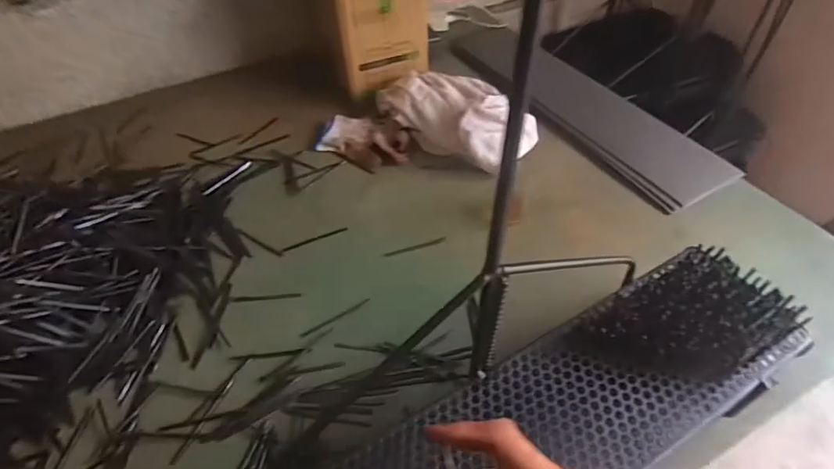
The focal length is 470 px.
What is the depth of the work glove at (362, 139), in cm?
82.1
